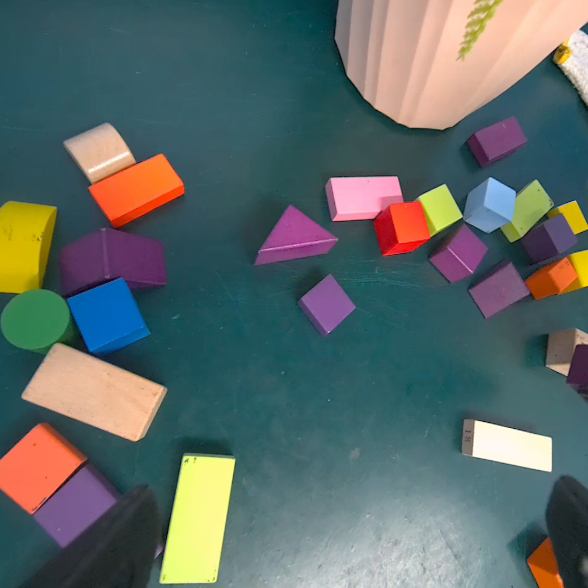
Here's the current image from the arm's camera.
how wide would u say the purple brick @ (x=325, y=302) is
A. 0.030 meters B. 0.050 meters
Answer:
A
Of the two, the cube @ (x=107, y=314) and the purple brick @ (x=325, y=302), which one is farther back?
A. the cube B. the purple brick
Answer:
B
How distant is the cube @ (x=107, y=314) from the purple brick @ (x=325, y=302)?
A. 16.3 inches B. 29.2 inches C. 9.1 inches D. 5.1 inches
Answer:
D
